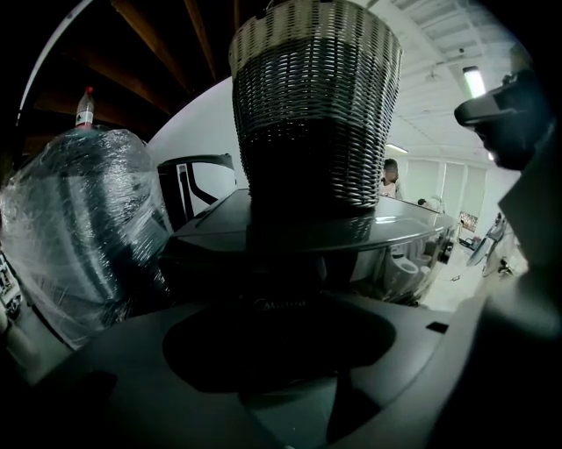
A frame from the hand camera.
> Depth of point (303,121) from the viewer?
Close to 16.2 cm.
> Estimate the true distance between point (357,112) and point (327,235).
approx 20.4 cm
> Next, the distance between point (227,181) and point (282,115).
It's about 92.0 cm.
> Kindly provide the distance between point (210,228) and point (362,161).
It comes to 24.1 cm.
